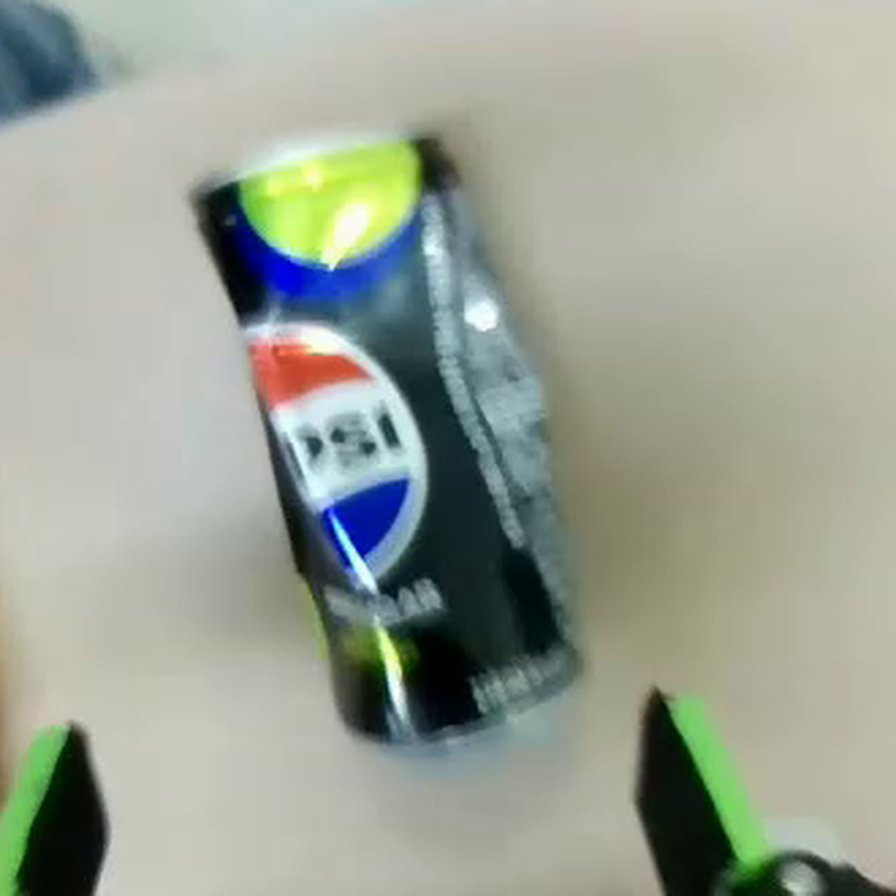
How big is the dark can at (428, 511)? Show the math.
True size ≈ 11.1 cm
Edge pixels: (325, 141), (488, 727)
Size in the image = sqrt((488 - 325)^2 + (727 - 141)^2) = 608 px
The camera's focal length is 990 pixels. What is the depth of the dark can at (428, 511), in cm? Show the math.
Depth = focal length * true size / size in the image = 990 * 11.1 / 608 = 18.1 cm
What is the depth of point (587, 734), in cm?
22.6
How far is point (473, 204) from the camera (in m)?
0.208
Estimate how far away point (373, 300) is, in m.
0.171
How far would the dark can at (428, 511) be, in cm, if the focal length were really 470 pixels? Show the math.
Depth = focal length * true size / size in the image = 470 * 11.1 / 608 = 8.6 cm
